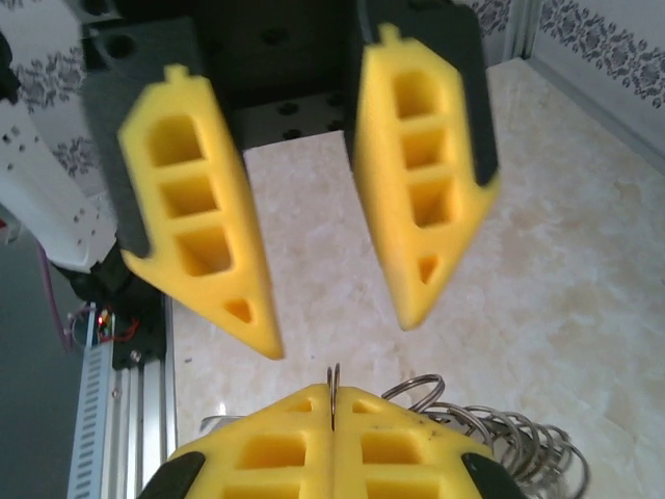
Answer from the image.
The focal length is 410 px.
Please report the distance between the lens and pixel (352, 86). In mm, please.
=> 109
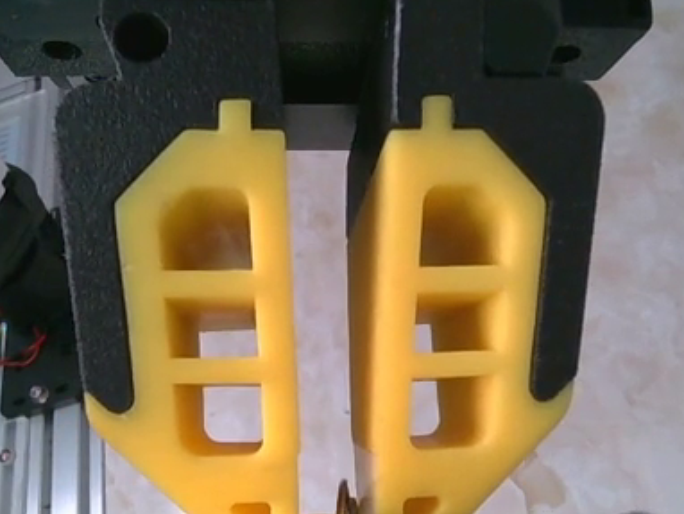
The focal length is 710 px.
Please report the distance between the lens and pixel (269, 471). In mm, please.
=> 88
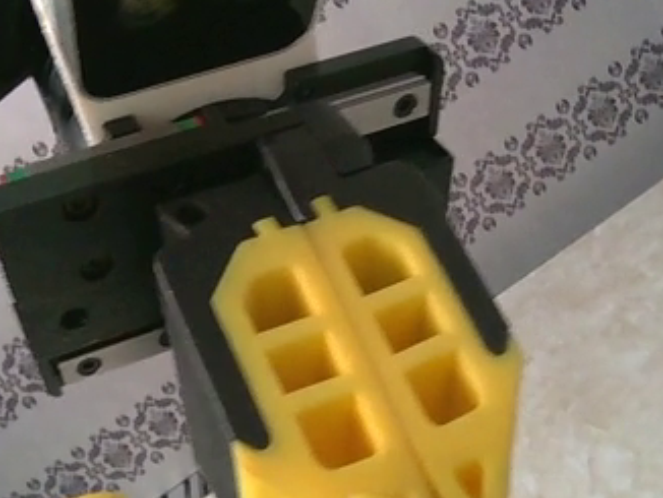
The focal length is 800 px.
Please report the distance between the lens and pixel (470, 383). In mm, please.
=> 133
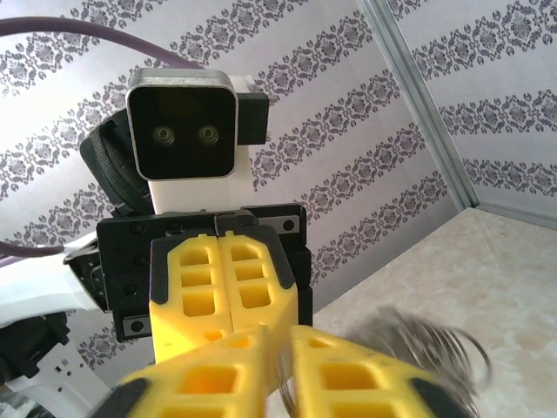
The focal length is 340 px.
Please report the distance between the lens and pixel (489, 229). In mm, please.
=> 692
